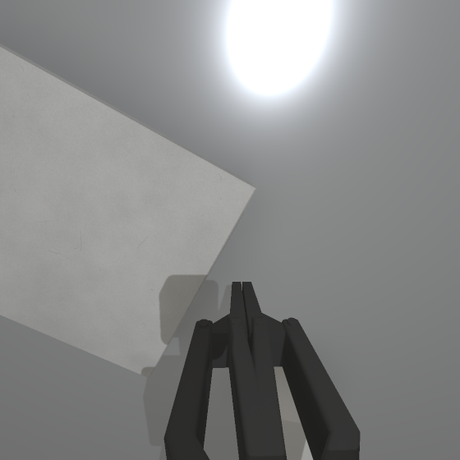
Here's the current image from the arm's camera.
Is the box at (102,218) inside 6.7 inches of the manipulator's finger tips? yes
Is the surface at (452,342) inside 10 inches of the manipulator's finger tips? yes
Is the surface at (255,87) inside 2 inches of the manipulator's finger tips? no
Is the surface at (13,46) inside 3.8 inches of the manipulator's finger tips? no
